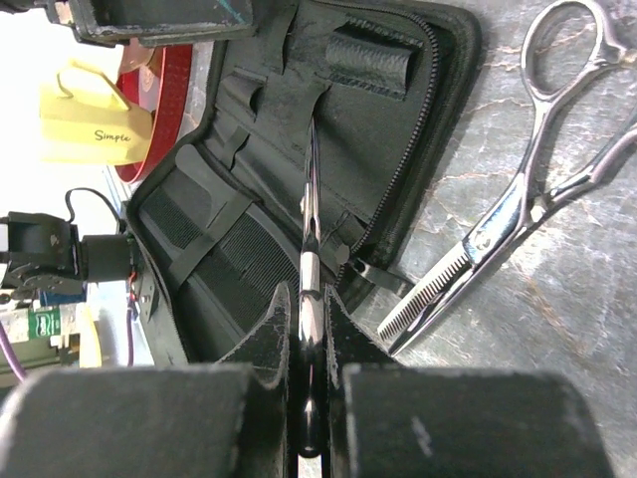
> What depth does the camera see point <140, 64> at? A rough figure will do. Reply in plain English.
It's roughly 18 in from the lens.
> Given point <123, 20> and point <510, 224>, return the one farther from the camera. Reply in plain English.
Looks like point <123, 20>.
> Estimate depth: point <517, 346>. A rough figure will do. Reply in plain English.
Depth: 5 in.
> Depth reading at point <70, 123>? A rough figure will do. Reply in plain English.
15 in or so.
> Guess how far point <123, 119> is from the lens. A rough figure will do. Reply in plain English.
Close to 17 in.
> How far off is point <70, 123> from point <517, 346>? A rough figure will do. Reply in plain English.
I'd say 17 in.
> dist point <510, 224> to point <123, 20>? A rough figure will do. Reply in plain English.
approx 8 in
